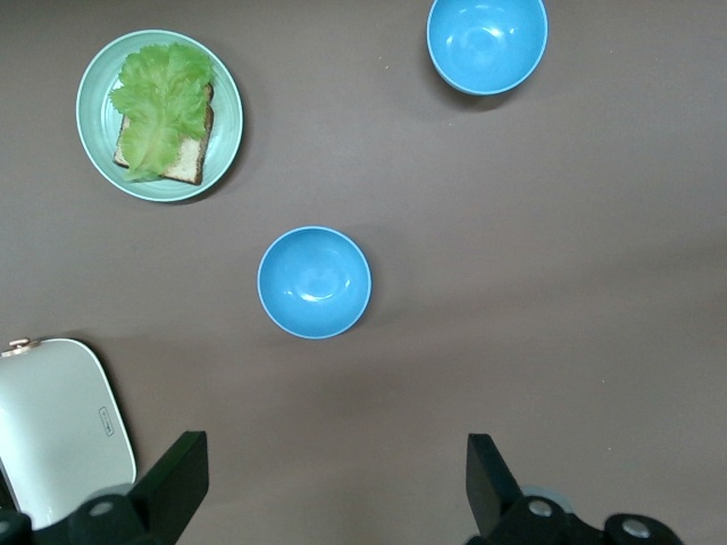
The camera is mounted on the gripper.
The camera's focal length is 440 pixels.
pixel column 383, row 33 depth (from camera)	541 millimeters
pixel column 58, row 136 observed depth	560 millimeters
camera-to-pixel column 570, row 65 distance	542 millimeters
